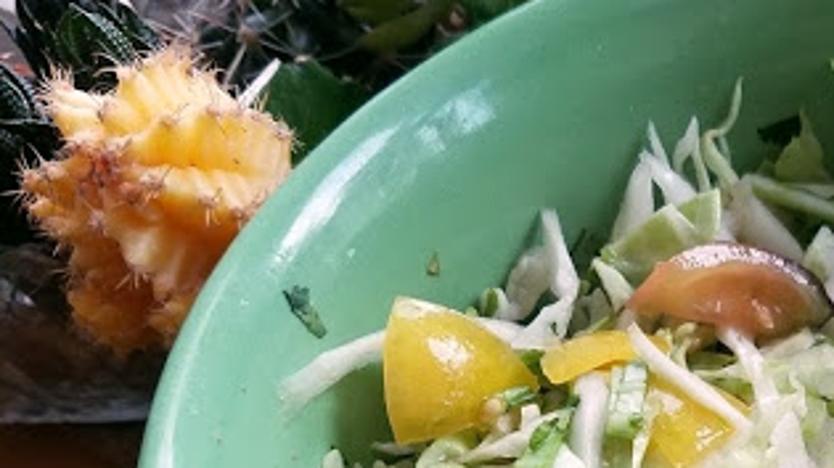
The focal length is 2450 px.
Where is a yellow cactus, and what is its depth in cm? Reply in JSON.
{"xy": [149, 191], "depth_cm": 43.3}
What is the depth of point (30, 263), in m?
0.473
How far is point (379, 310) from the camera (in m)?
0.407
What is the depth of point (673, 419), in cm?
39.8
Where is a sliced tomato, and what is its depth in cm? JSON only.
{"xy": [734, 292], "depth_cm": 42.2}
